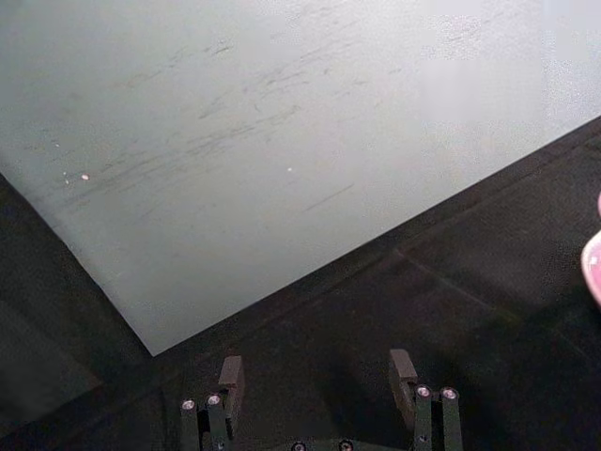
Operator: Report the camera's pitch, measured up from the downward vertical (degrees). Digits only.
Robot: 57
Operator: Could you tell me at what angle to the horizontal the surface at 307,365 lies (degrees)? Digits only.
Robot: 0
